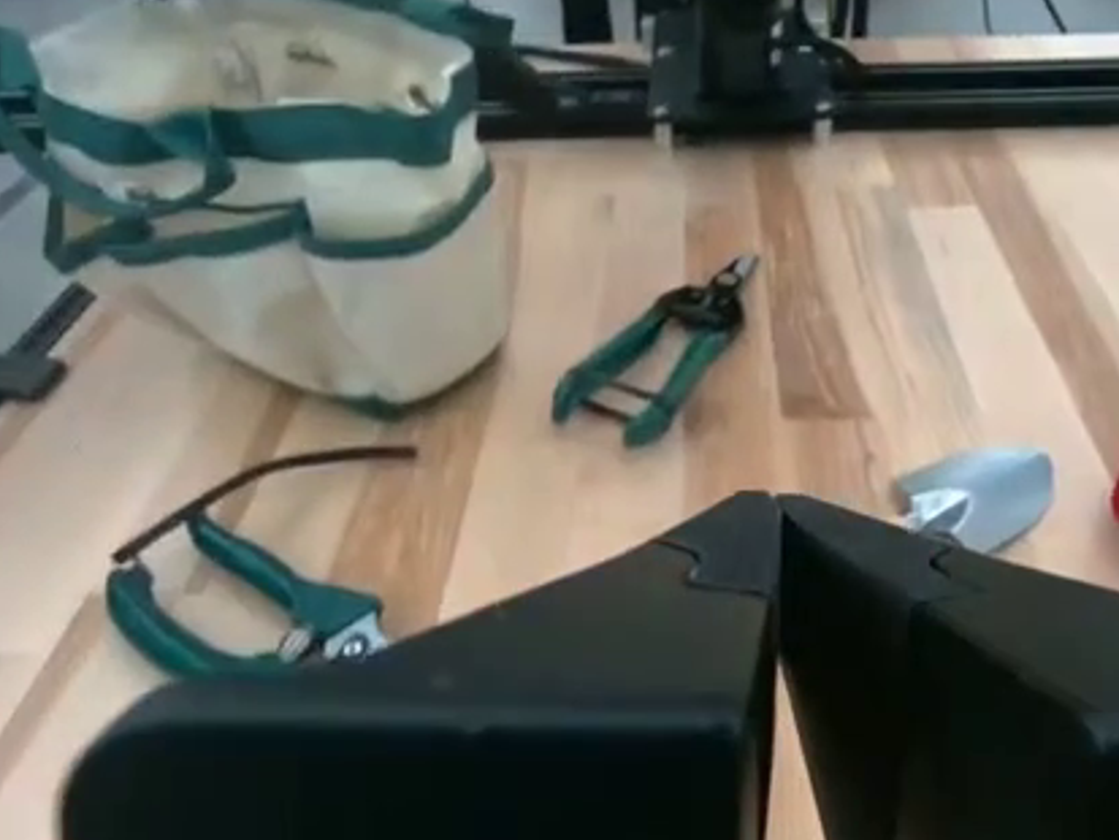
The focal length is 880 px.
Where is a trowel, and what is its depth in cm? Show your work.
Location: (971, 499)
Opposite edges: (898, 499), (1049, 499)
Size in the image = 1049 - 898 = 151 px
Physical size ≈ 6.0 cm
Depth = focal length × physical size / size in the image = 880 × 6.0 / 151 = 35.0 cm
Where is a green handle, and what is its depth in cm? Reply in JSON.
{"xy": [326, 608], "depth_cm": 30.2}
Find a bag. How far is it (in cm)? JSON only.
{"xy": [261, 169], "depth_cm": 31.8}
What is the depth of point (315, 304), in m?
0.348
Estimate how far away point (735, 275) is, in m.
0.465
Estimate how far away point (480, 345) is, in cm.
39.2
